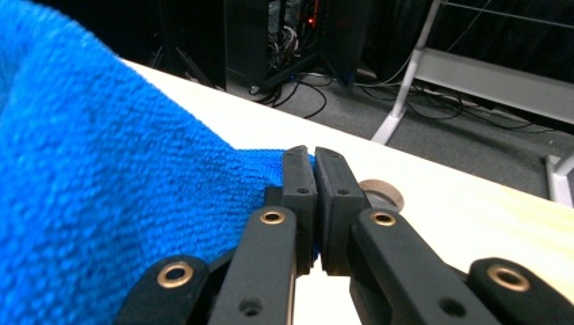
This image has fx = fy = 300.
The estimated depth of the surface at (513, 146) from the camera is 57 inches.
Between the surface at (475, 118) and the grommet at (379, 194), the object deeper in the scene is the surface at (475, 118).
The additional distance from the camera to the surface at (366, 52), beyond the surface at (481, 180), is 58 inches.
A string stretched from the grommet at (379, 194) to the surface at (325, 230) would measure 9 inches.
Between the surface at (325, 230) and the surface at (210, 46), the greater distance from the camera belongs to the surface at (210, 46).
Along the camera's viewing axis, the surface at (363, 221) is 3 inches out.
